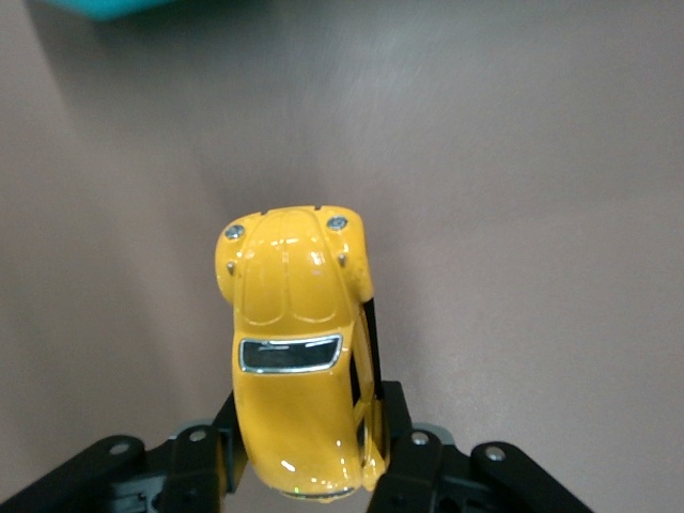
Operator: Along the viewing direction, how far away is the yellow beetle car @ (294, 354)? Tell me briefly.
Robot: Its depth is about 11.4cm.
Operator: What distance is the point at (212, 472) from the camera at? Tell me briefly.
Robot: Estimated at 9.8cm.
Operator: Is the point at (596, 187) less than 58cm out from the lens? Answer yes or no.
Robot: Yes
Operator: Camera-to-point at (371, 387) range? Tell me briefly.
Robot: It's roughly 13.4cm from the lens.
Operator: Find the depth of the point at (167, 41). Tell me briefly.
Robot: It's roughly 21.6cm from the lens.
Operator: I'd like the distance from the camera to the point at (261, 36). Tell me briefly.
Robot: Around 21.5cm.
